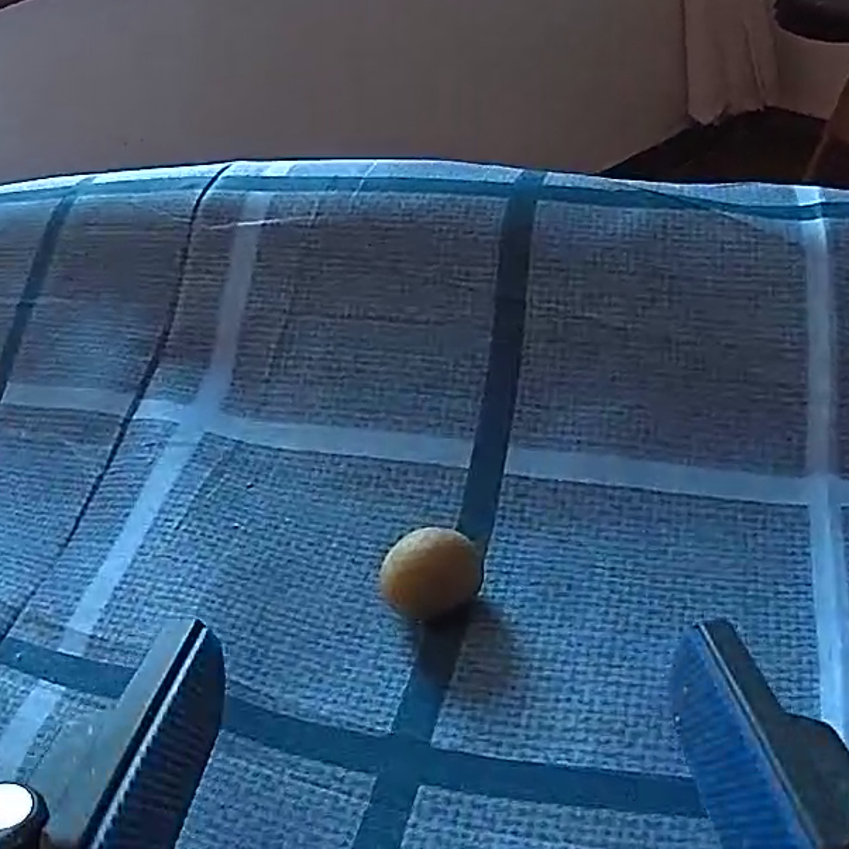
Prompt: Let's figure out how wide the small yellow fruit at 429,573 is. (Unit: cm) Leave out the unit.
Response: 2.7

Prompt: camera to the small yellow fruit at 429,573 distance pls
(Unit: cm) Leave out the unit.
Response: 22.5

